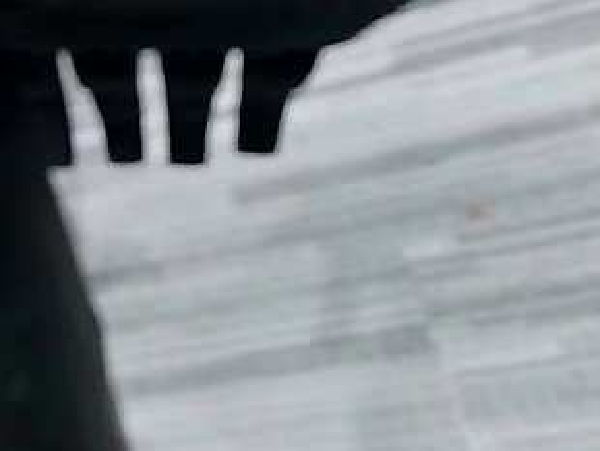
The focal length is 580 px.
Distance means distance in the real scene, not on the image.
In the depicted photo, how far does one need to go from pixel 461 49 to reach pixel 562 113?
0.132 m

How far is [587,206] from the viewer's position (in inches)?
25.73

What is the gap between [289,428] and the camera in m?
0.595

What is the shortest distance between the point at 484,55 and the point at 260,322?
410 millimetres

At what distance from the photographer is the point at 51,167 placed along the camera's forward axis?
0.080 meters

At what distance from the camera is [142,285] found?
25.97 inches

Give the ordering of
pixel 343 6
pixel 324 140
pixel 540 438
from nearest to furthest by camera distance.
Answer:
pixel 343 6, pixel 540 438, pixel 324 140

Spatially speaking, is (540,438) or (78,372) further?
(540,438)

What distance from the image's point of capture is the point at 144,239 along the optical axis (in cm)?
68.1

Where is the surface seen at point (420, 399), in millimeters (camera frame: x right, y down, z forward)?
(108, 160, 598)

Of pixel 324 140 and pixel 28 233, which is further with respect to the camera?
pixel 324 140

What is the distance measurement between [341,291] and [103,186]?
1.053ft

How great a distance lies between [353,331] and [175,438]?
8.22 inches

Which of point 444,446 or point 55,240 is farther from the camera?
point 444,446

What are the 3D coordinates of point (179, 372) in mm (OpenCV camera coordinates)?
(-128, 155, 622)

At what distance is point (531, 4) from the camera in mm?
750

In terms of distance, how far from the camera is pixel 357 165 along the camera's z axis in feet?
2.272

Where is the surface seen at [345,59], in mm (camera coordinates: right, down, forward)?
(56, -212, 750)

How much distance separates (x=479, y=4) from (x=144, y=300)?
54.4 cm

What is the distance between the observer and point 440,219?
661mm

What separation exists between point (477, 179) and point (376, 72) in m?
0.177

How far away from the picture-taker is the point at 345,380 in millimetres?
608

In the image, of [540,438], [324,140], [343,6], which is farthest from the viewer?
[324,140]
